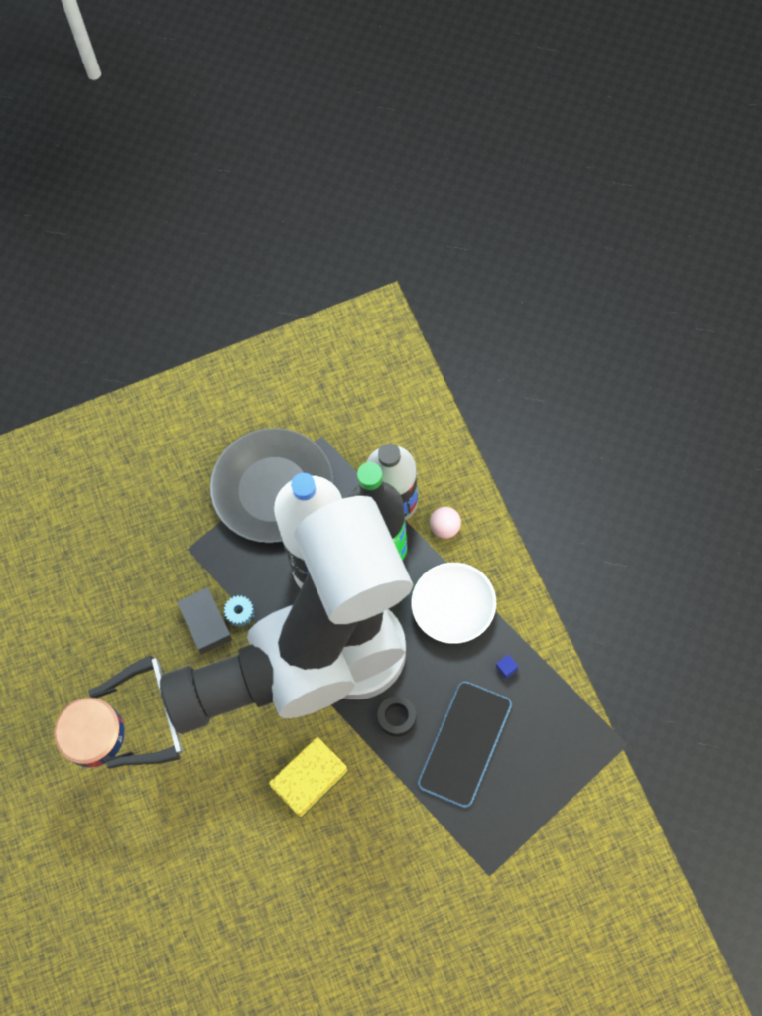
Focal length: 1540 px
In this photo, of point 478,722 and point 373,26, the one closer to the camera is point 478,722.
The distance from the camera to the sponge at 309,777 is 6.7 feet.
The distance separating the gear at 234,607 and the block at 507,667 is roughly 1.3 feet.
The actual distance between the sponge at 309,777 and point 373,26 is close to 6.1 feet.
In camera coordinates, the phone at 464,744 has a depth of 6.8 feet.
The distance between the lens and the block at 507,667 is 6.9 feet.
